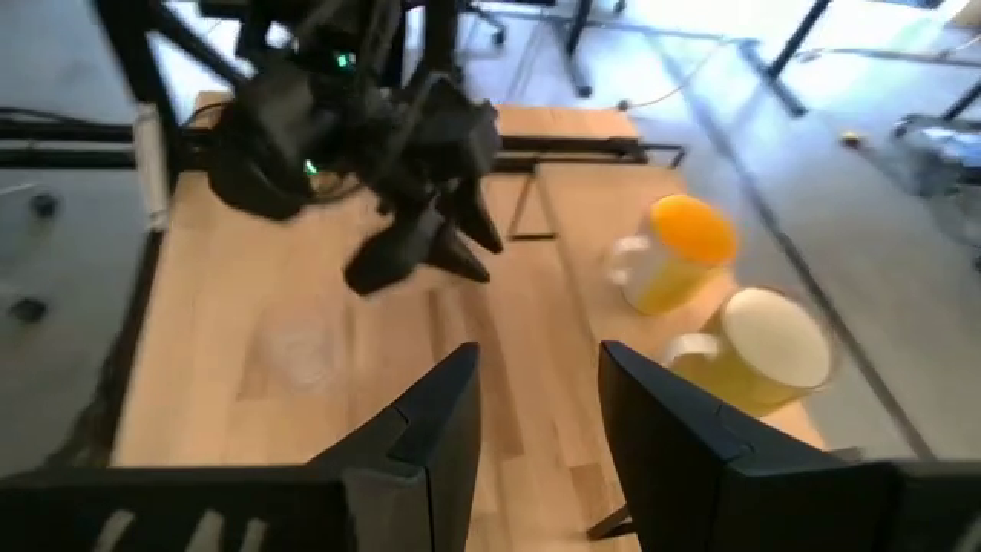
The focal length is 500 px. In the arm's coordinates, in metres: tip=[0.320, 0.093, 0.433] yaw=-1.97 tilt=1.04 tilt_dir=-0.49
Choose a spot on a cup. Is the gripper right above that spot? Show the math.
Cup: pixel (666, 259)
Going straight down, the gripper lands: below the image
Error right in the image ≈ 0.172 m
Error up in the image ≈ 0.233 m
Image right, in the arm's axes = (cos(yaw), sin(yaw)) = (cos(-1.97), sin(-1.97)) = (-0.389, -0.921)
Image up, in the arm's axes = (-sin(yaw), cos(yaw)) = (0.921, -0.389)
Move = error right · image right + error up · image up = 0.172 · (-0.389, -0.921) + 0.233 · (0.921, -0.389) = (0.148, -0.249) m
Target = tip + move = (0.320, 0.093) + (0.148, -0.249) = (0.468, -0.156) m
Distance to move = √(0.148² + (-0.249)²) = 0.290 m
Lined up (within 0.02 m)? 0.290 ≥ 0.02, so no
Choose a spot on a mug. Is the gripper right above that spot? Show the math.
Mug: pixel (761, 344)
Going straight down, the gripper lands: below the image
Error right in the image ≈ 0.218 m
Error up in the image ≈ 0.139 m
Image right, in the arm's axes = (cos(yaw), sin(yaw)) = (cos(-1.97), sin(-1.97)) = (-0.389, -0.921)
Image up, in the arm's axes = (-sin(yaw), cos(yaw)) = (0.921, -0.389)
Move = error right · image right + error up · image up = 0.218 · (-0.389, -0.921) + 0.139 · (0.921, -0.389) = (0.043, -0.255) m
Target = tip + move = (0.320, 0.093) + (0.043, -0.255) = (0.363, -0.162) m
Distance to move = √(0.043² + (-0.255)²) = 0.259 m
Lined up (within 0.02 m)? 0.259 ≥ 0.02, so no
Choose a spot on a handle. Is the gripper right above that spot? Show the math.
Handle: pixel (693, 344)
Going straight down, the gripper lands: below the image
Error right in the image ≈ 0.170 m
Error up in the image ≈ 0.141 m
Image right, in the arm's axes = (cos(yaw), sin(yaw)) = (cos(-1.97), sin(-1.97)) = (-0.389, -0.921)
Image up, in the arm's axes = (-sin(yaw), cos(yaw)) = (0.921, -0.389)
Move = error right · image right + error up · image up = 0.170 · (-0.389, -0.921) + 0.141 · (0.921, -0.389) = (0.064, -0.211) m
Target = tip + move = (0.320, 0.093) + (0.064, -0.211) = (0.384, -0.118) m
Distance to move = √(0.064² + (-0.211)²) = 0.220 m
Lined up (within 0.02 m)? 0.220 ≥ 0.02, so no
